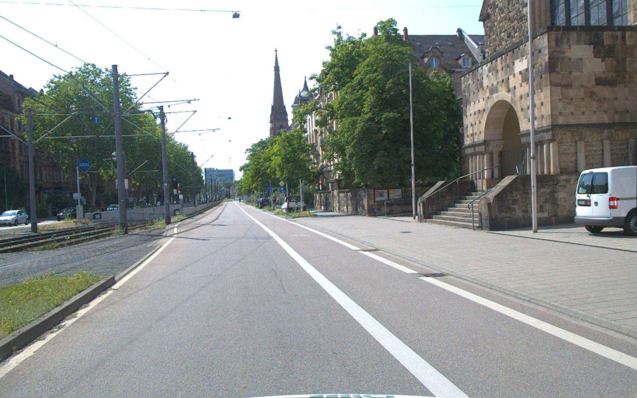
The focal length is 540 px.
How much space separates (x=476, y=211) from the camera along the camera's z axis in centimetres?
2197

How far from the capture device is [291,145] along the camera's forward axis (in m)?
40.5

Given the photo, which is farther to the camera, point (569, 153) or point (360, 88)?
point (360, 88)

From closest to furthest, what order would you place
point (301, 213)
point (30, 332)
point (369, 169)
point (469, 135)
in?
1. point (30, 332)
2. point (469, 135)
3. point (369, 169)
4. point (301, 213)

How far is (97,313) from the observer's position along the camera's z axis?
7.39 meters

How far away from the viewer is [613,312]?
685cm

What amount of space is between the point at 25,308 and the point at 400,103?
28.4 metres

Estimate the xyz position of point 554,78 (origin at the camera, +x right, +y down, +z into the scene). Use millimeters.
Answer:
(8334, -4029, 19316)

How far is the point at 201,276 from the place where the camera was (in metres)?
10.8

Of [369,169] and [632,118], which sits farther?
[369,169]

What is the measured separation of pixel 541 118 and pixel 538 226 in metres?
4.75

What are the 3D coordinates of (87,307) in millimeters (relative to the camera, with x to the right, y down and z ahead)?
(-3448, 1559, 7832)

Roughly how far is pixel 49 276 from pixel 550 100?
16.9 meters

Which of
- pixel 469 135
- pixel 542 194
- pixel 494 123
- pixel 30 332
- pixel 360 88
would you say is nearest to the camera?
pixel 30 332

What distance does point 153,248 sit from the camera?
16.5m

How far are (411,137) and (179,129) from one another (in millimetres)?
15408

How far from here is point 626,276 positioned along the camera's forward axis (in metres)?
9.00

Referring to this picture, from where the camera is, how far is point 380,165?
35.2m

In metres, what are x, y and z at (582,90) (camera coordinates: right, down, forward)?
(9.42, -3.64, 19.49)

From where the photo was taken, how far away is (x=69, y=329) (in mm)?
6609

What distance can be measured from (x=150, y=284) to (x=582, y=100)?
1661 cm

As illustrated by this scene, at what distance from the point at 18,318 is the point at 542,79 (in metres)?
18.6

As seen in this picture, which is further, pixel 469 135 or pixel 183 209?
pixel 183 209
